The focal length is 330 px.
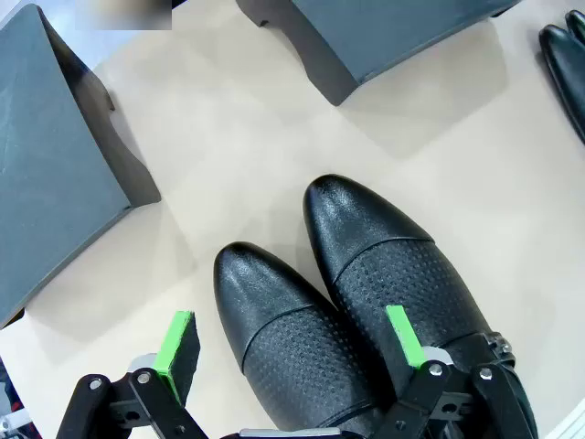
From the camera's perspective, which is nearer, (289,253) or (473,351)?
(473,351)

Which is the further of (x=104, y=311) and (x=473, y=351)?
(x=104, y=311)

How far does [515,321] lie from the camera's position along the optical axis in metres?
0.229

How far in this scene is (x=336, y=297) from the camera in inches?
8.36

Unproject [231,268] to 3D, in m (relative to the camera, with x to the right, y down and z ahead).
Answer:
(-0.041, 0.030, 0.224)

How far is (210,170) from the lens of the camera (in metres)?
0.272

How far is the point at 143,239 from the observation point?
0.270 meters

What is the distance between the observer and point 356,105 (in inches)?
10.48

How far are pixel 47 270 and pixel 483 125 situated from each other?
0.383 metres

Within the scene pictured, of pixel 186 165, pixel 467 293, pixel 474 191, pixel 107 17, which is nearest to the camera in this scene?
pixel 467 293

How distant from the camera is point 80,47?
31.4 centimetres

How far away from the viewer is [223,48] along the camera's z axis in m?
0.290

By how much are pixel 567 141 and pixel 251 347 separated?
346mm

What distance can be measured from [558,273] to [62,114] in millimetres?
438

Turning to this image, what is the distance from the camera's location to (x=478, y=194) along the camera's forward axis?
0.246 meters

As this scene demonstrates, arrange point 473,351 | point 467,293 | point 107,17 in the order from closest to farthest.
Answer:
point 473,351, point 467,293, point 107,17

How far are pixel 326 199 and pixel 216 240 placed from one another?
9.9 centimetres

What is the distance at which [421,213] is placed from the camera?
25.0 cm

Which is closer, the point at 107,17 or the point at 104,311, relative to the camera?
the point at 104,311

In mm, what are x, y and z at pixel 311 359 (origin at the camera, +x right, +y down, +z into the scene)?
(11, 81, 187)

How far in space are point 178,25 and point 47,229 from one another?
0.815 ft

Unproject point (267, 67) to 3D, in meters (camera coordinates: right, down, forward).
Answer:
(-0.023, -0.144, 0.281)

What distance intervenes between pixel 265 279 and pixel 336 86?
0.504 feet
